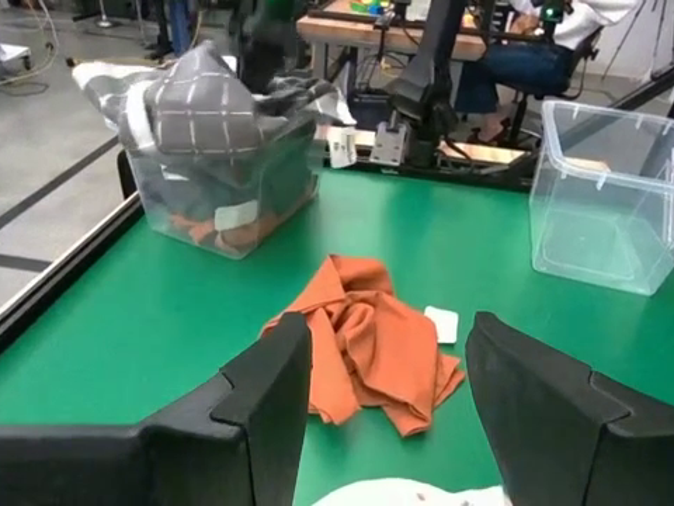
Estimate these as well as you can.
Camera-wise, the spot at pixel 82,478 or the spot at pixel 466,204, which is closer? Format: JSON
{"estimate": "spot at pixel 82,478"}
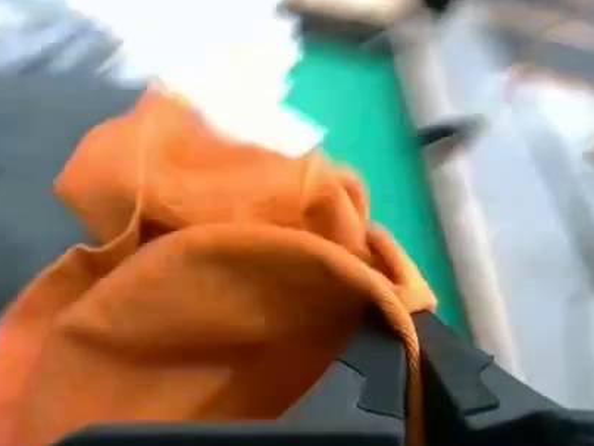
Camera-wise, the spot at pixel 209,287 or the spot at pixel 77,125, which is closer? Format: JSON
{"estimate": "spot at pixel 209,287"}
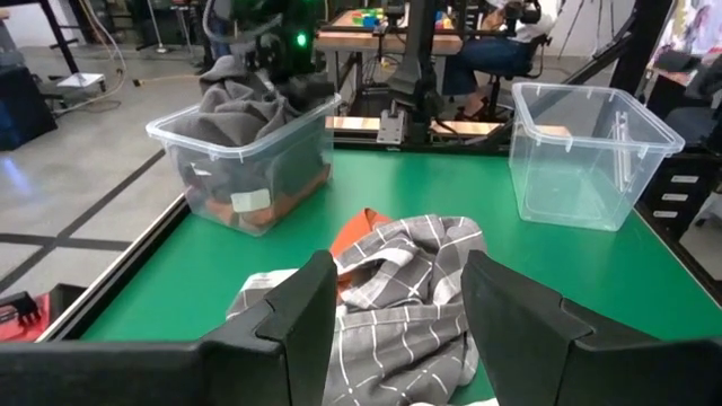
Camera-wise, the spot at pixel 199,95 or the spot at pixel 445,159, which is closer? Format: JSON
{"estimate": "spot at pixel 445,159"}
